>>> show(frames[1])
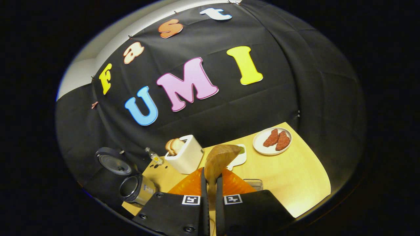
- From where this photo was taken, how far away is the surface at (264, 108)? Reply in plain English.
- It's about 69.6 cm away.
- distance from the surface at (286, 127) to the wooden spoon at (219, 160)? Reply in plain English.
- 60.6 cm or so.
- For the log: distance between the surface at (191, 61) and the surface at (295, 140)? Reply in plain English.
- That's roughly 80.1 cm.
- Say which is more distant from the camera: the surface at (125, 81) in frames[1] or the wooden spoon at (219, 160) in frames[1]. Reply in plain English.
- Probably the surface at (125, 81) in frames[1].
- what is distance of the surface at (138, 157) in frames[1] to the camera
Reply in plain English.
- Approximately 95.0 cm.
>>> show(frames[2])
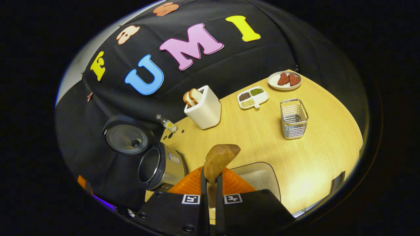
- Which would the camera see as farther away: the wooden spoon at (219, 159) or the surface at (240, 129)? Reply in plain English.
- The more distant is the surface at (240, 129).
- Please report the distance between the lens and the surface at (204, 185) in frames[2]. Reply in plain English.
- Roughly 8.6 cm from the viewpoint.
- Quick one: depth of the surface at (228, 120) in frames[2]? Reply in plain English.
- 51.6 cm from the camera.
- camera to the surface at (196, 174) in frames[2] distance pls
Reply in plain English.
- The depth is 10.9 cm.
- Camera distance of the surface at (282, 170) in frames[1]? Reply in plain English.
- I'd estimate 29.8 cm.
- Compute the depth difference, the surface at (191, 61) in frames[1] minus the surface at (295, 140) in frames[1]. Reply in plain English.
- It's 19.6 cm farther away.
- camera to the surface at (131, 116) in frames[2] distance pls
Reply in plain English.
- About 81.4 cm from the camera.
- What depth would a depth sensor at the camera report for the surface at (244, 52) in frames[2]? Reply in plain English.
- Depth: 57.5 cm.
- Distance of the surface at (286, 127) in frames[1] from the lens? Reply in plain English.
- 50.9 cm or so.
